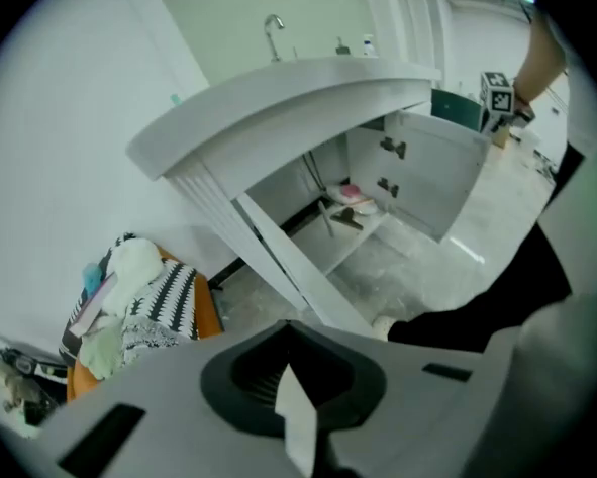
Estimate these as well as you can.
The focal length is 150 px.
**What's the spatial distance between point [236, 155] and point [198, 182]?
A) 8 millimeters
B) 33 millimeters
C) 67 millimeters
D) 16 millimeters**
C) 67 millimeters

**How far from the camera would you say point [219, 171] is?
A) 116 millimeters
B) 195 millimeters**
B) 195 millimeters

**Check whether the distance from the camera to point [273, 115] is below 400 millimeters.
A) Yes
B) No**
A) Yes

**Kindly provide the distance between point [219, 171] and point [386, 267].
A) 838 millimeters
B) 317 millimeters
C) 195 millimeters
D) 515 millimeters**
A) 838 millimeters

